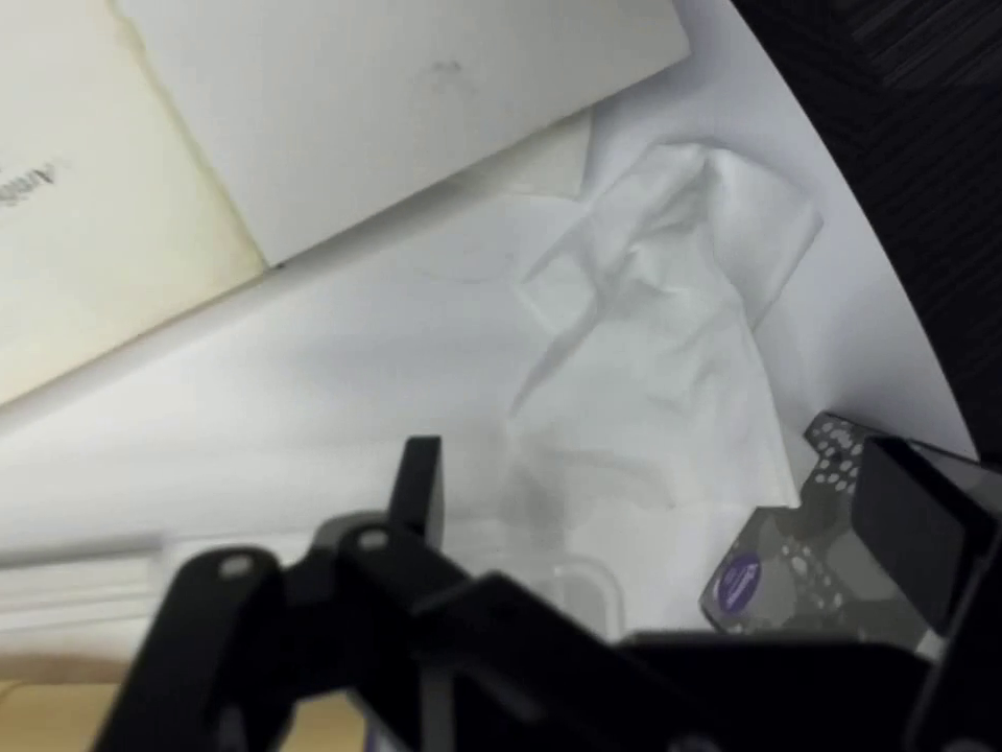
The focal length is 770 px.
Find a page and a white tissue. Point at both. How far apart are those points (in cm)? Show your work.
Page: pixel (34, 226), depth ≈ 28.1 cm
White tissue: pixel (643, 410), depth ≈ 35.5 cm
Difference across the image ≈ 24.7 cm
Depth difference = 35.5 - 28.1 = 7.4 cm
Total distance = √(difference across the image² + depth difference²) = √(24.7² + 7.4²) = 25.8 cm
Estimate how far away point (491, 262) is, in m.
0.336
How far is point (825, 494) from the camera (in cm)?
35.5
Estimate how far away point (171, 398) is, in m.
0.323
